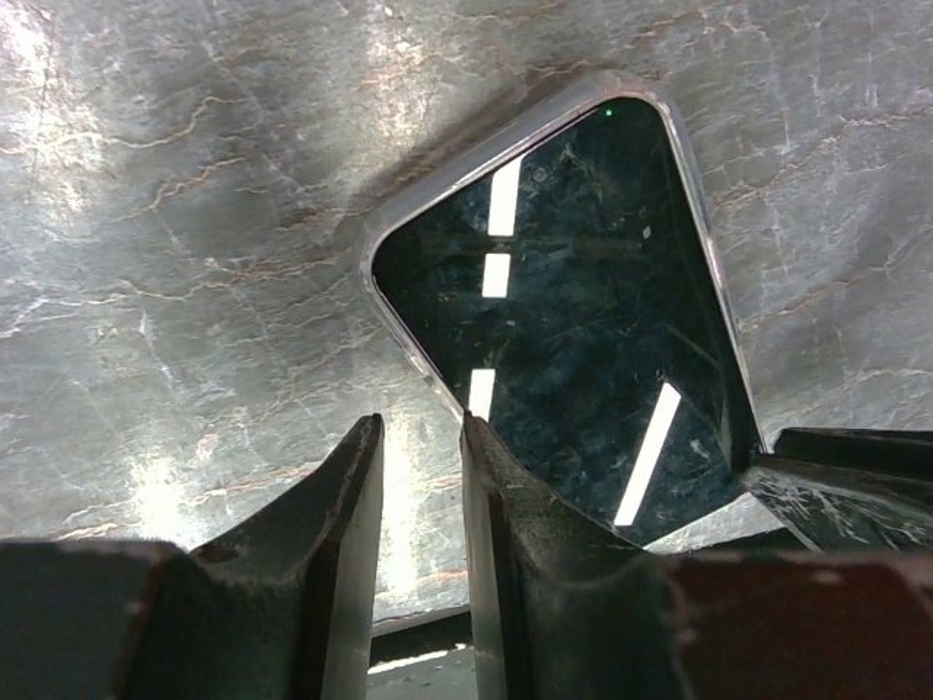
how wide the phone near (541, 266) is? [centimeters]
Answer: 8.0 centimeters
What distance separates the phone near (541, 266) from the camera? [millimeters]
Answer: 153 millimeters
